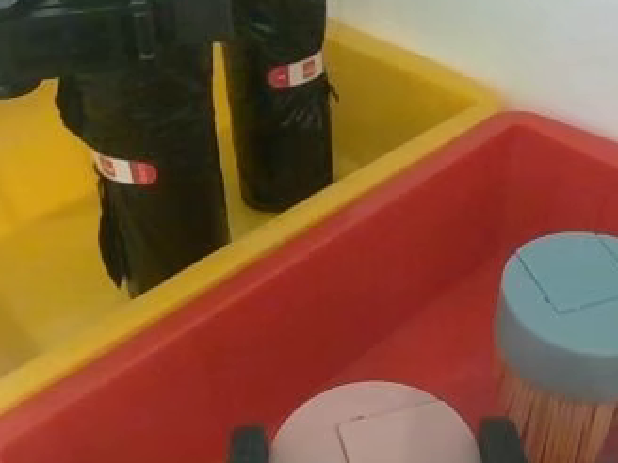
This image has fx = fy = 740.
Input: Which is closer to where the photo was taken from, point (330, 428) or point (42, 168)? Answer in a sentence.
Output: Pretty sure it's point (330, 428).
Input: Tell me the distance between point (415, 70) and point (104, 281). Give it in inches. Tell me briefly.
Output: Around 6.4 in, point to point.
Input: How far is point (541, 155) from where the picture was taken? Give it in inches. Tell me briefly.
Output: Roughly 11.0 in.
